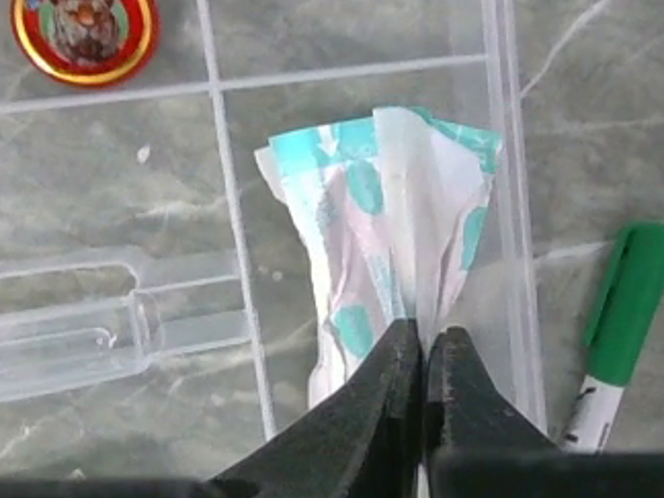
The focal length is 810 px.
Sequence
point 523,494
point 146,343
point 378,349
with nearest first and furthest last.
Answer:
point 523,494 < point 378,349 < point 146,343

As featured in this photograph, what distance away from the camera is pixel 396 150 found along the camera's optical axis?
0.519ft

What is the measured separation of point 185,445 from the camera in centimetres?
18.8

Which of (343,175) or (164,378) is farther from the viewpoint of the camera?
(164,378)

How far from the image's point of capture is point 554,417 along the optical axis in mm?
198

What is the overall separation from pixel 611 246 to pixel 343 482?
13.7cm

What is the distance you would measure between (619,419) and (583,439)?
0.055ft

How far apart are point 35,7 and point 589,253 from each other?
13.0 centimetres

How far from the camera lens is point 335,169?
0.165m

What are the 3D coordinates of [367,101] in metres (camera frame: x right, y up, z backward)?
(0.008, 0.032, -0.177)

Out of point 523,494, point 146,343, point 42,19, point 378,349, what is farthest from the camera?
point 146,343

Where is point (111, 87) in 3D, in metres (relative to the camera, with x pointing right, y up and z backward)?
(-0.044, 0.033, -0.171)

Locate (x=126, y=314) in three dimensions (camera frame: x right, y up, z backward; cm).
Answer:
(-4.3, -1.4, -18.1)

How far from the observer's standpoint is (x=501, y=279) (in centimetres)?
19.0

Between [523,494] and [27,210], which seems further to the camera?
[27,210]

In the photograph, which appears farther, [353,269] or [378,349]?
[353,269]

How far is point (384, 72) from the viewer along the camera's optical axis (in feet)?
0.577

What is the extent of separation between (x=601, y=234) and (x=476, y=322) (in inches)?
1.48

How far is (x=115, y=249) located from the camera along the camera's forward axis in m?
0.178

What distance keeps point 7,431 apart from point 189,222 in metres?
0.059

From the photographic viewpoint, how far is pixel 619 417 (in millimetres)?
201

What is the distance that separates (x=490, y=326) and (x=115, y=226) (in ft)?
0.286

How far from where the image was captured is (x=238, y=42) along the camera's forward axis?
17.2 cm
